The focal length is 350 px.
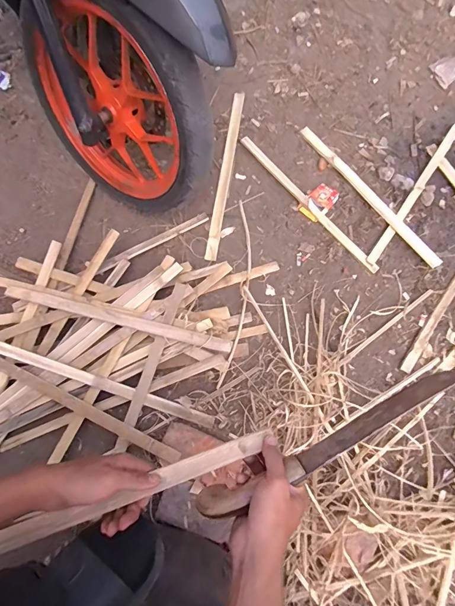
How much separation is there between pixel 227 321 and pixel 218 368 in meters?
0.118

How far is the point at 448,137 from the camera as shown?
3.232 ft

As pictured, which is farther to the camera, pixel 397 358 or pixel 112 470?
pixel 397 358

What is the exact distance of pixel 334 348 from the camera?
81.0 centimetres

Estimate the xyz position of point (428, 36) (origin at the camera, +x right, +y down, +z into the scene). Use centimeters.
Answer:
(65.6, -87.3, 113.0)

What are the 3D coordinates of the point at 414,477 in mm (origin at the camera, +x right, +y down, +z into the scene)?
(402, 376, 743)

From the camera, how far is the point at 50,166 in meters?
0.980

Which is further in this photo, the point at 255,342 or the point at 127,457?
the point at 255,342

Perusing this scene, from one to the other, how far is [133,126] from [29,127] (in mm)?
488

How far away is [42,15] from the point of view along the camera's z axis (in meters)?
0.614

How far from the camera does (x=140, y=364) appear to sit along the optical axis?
0.780 meters

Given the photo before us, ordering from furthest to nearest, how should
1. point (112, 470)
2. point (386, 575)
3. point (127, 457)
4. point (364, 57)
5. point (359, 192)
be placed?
point (364, 57)
point (359, 192)
point (386, 575)
point (127, 457)
point (112, 470)

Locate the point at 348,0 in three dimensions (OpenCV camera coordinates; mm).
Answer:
(415, -1042, 1190)

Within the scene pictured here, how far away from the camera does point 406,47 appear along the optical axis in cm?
112.2

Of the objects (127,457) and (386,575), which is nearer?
(127,457)

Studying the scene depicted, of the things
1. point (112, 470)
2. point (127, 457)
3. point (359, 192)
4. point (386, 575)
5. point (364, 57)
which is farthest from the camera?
point (364, 57)

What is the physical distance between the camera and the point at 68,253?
0.867 m

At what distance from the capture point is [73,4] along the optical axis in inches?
23.79

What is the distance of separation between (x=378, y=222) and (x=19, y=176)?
99.8cm

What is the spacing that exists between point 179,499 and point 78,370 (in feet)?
1.109

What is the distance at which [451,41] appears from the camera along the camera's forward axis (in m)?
1.120

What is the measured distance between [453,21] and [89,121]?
4.156 ft

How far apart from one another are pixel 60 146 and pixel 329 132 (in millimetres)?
773
